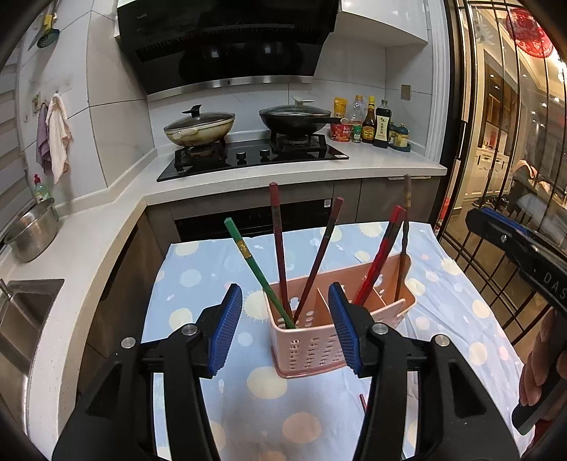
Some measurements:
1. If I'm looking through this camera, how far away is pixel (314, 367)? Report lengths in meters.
0.245 metres
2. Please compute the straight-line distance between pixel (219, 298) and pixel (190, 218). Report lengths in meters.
0.446 metres
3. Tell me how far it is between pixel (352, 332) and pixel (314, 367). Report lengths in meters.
0.220 metres
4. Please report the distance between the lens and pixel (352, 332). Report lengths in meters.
0.077 metres
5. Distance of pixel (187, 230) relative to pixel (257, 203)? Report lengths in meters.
0.276 metres
